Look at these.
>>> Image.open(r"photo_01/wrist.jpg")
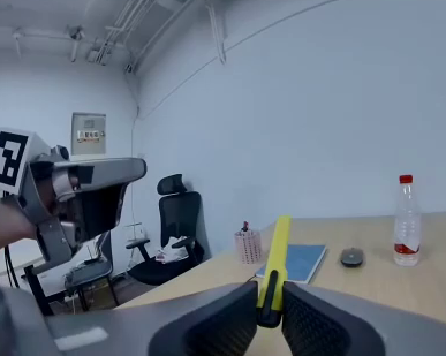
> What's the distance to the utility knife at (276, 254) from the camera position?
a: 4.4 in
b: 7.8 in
a: 4.4 in
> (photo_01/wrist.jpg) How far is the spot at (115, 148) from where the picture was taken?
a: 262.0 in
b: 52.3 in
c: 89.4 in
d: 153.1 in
c: 89.4 in
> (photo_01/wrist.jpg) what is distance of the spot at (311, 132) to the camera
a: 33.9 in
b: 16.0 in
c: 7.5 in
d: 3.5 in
a: 33.9 in
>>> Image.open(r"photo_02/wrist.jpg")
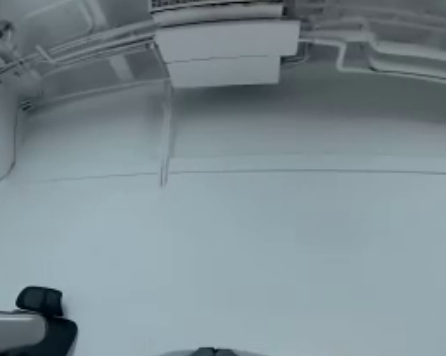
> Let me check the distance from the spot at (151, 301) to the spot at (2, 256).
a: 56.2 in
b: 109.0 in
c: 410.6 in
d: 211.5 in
a: 56.2 in
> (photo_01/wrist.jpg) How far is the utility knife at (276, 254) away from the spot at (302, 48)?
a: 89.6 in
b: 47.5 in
b: 47.5 in
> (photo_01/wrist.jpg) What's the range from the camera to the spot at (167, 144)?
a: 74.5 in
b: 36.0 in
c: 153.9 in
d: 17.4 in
a: 74.5 in
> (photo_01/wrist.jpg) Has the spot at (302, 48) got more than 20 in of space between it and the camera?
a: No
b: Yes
b: Yes
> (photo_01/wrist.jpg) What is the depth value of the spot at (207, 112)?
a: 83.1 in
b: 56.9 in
b: 56.9 in
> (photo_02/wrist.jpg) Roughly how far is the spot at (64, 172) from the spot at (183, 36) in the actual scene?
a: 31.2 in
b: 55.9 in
b: 55.9 in
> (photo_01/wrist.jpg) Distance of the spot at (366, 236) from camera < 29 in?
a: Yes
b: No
a: Yes
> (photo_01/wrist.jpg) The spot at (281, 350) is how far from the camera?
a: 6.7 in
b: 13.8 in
a: 6.7 in
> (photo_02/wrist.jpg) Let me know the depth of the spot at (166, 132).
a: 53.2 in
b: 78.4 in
b: 78.4 in
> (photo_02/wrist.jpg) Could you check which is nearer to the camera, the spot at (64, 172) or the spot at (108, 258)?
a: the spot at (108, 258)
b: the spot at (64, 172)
a: the spot at (108, 258)
